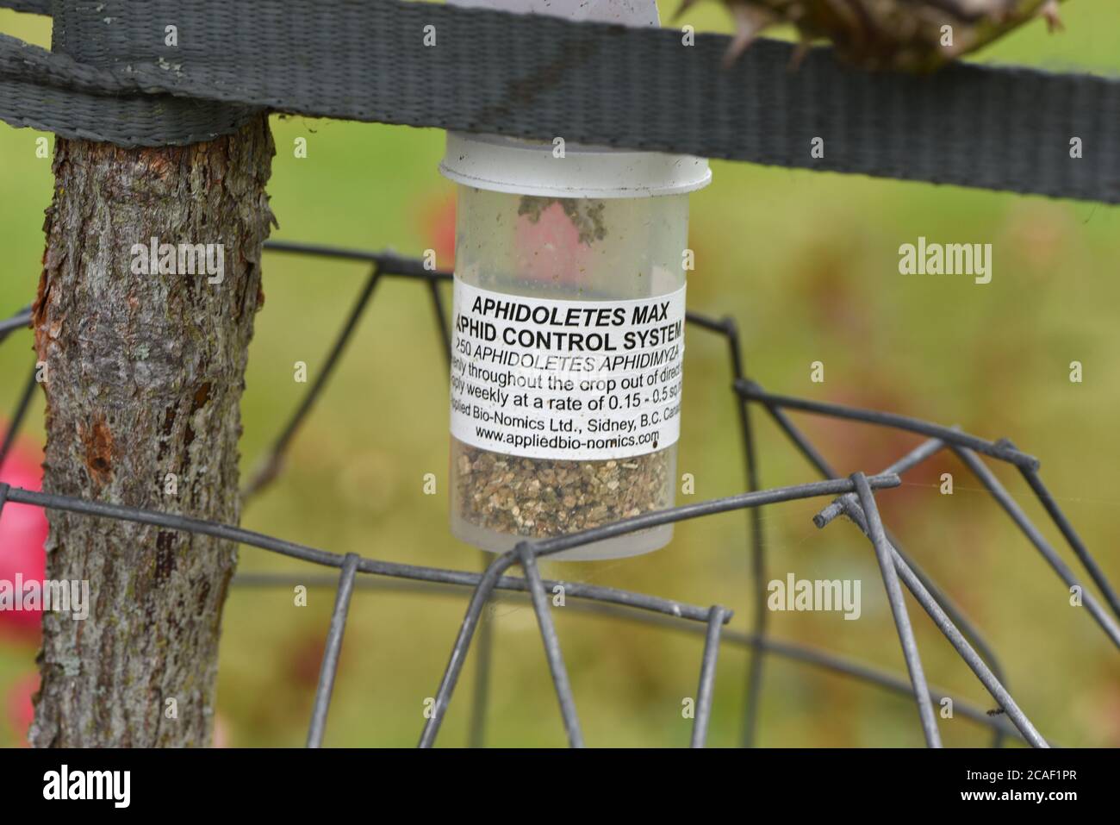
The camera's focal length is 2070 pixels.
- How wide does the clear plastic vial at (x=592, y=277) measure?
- 0.031m
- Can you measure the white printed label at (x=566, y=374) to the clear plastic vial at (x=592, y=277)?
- 0.017m
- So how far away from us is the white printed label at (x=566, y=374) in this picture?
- 0.273m
